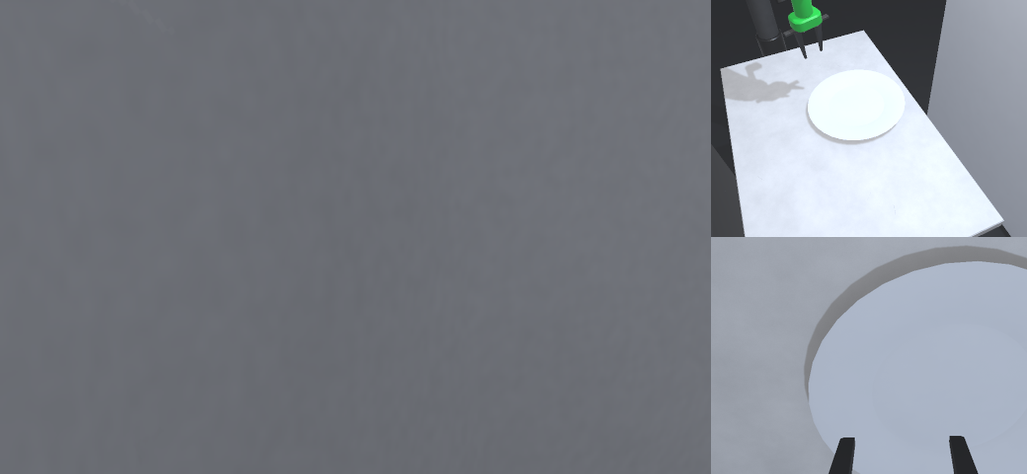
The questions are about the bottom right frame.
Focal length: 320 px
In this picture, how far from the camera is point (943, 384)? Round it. 0.30 metres
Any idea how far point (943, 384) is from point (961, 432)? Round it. 0.07 metres
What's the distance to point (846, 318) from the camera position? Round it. 0.25 metres
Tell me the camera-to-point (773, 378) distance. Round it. 0.31 metres
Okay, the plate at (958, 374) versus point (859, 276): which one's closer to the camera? point (859, 276)
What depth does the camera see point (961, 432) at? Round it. 0.33 metres
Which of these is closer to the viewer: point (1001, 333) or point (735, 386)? point (1001, 333)
